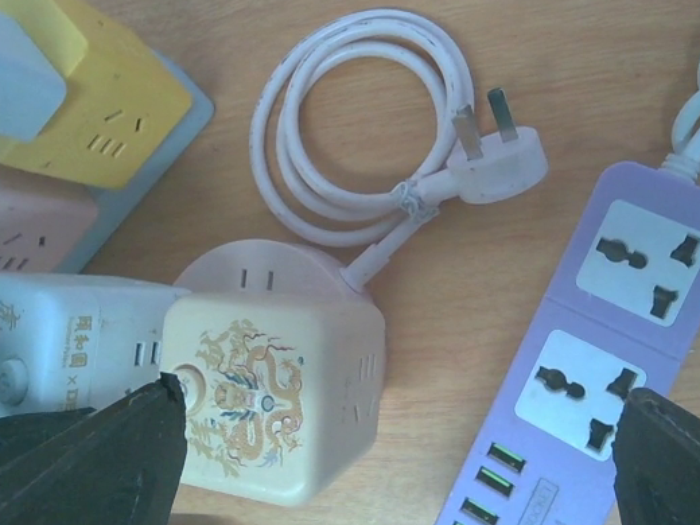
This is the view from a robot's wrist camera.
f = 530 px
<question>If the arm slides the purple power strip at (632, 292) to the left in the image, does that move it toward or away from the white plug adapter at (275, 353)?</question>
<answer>toward</answer>
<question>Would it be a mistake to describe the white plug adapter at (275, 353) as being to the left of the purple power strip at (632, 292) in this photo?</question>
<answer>no</answer>
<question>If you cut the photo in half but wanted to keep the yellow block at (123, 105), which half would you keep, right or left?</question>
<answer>left</answer>
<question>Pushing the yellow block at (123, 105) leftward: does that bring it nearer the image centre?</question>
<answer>no</answer>
